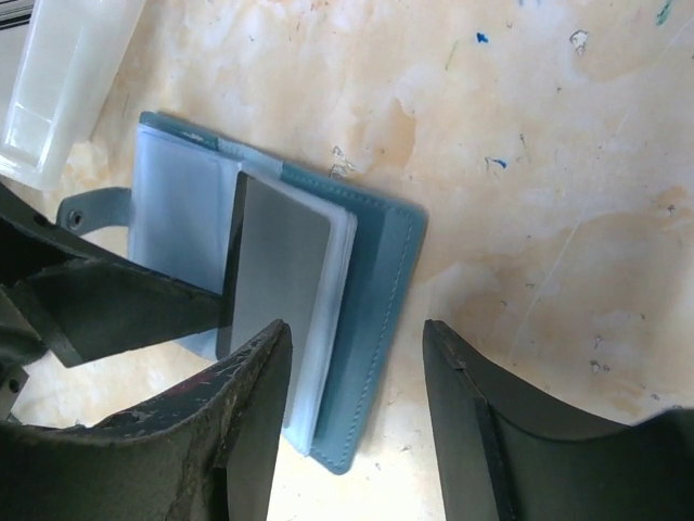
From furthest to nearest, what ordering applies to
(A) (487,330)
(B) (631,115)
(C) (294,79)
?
(C) (294,79), (A) (487,330), (B) (631,115)

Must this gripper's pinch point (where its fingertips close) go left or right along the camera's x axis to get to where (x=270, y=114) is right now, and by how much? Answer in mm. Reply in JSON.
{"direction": "left", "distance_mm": 33}

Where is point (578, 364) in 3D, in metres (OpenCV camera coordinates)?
(0.063, 0.028, 0.125)

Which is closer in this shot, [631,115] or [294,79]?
[631,115]

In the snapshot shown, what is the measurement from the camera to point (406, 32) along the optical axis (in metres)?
0.141

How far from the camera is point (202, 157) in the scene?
20.6 centimetres

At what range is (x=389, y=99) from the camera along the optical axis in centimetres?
14.8

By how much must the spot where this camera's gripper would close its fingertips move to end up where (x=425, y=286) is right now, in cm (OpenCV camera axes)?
(2.2, -1.3, 0.3)

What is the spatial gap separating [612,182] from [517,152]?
0.083ft

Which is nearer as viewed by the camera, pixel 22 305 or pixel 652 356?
pixel 652 356

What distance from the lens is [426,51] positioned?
5.43 inches

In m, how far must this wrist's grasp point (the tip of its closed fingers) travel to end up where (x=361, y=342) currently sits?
0.020

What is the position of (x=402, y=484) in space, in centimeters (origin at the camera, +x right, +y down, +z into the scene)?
(2.1, 8.3, 17.1)

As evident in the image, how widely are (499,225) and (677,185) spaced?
4.4 cm

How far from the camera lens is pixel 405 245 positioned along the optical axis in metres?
0.151

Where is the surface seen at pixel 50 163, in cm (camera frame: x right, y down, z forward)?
(-14.8, -4.9, 24.1)

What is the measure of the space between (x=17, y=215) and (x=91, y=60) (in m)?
0.073

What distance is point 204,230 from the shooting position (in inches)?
8.32

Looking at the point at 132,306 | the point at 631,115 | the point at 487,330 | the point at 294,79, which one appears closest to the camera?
the point at 631,115

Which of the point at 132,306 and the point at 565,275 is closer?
the point at 565,275

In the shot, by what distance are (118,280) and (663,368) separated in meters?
0.190

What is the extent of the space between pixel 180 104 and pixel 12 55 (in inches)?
4.52

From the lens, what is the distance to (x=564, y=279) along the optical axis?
12.4 centimetres

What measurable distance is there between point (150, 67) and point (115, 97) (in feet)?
0.121

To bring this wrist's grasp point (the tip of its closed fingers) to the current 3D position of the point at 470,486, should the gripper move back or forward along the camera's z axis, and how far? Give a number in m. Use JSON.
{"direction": "back", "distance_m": 0.064}

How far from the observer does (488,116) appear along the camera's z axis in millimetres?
130

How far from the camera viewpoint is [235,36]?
0.188 metres
